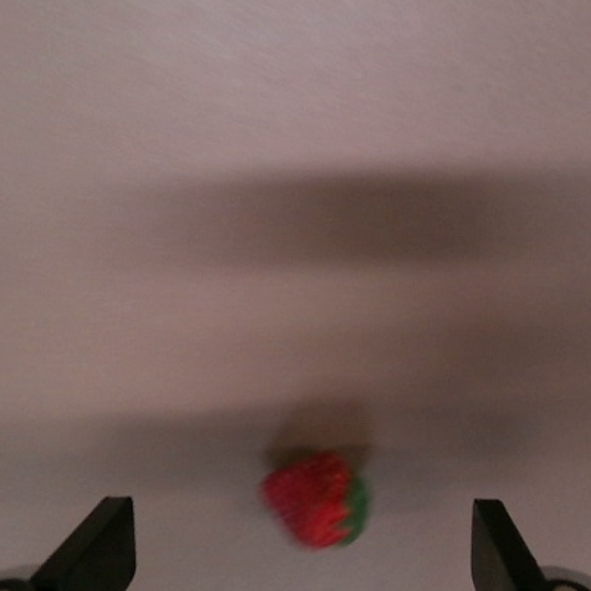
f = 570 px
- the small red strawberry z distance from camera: 19.3 cm
